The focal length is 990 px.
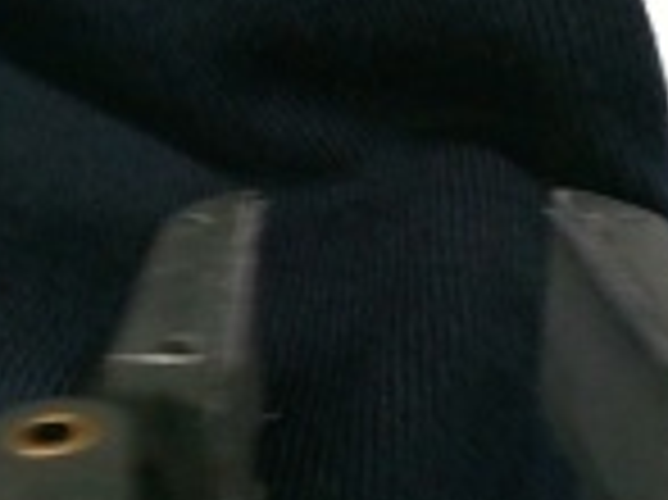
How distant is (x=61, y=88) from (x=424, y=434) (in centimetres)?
9.0

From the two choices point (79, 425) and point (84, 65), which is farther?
point (84, 65)

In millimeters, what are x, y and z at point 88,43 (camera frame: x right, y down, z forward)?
(-39, -33, 155)

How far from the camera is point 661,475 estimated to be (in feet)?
0.246

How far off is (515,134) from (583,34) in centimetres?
1.7

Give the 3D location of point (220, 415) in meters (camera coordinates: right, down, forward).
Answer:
(-0.008, 0.012, 0.073)

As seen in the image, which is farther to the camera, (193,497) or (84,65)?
(84,65)

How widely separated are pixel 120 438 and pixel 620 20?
8.3cm

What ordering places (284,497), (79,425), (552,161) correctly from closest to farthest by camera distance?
(79,425)
(284,497)
(552,161)

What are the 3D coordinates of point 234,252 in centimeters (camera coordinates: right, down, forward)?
(-0.9, 0.0, 9.1)

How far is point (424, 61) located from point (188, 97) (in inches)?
1.50

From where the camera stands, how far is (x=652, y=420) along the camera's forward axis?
0.076 m

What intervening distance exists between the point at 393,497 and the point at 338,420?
1.0 centimetres

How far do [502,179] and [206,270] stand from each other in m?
0.054

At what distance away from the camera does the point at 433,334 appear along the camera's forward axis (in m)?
0.110

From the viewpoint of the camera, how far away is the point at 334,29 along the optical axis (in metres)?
0.133

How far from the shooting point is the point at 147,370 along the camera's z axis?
0.074 m

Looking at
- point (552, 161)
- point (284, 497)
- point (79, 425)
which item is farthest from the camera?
point (552, 161)

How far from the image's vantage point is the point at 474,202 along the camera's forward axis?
0.125m

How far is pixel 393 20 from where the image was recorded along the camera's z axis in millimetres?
128

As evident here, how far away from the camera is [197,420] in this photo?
2.87 inches

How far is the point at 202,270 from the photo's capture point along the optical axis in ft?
0.289

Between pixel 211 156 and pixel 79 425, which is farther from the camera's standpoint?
pixel 211 156
